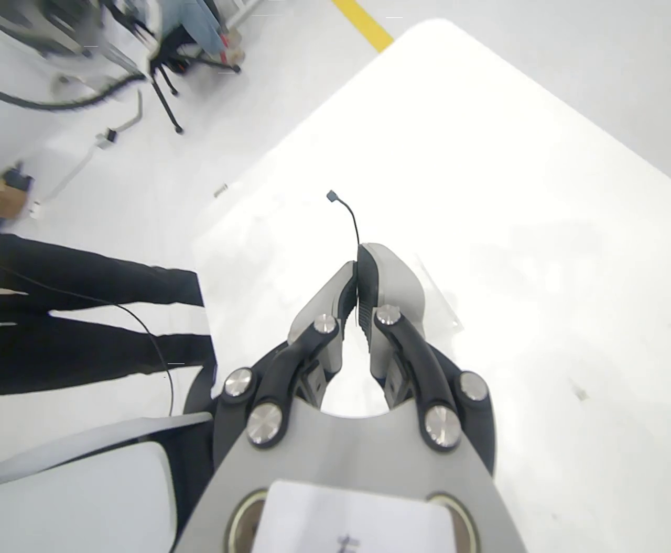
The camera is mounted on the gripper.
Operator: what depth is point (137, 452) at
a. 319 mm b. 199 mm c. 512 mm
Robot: a
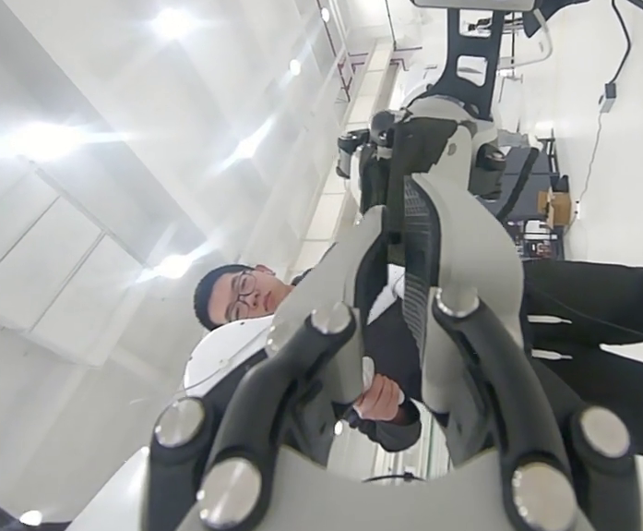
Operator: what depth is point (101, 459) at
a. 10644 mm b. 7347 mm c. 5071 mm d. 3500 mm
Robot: d
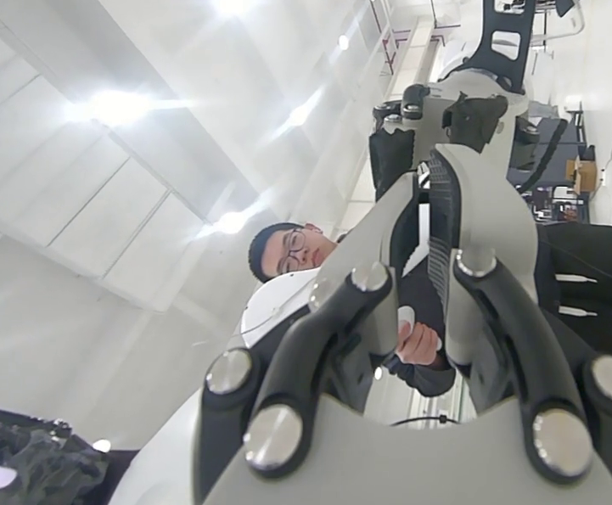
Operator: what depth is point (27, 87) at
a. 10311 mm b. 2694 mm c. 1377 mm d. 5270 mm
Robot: b
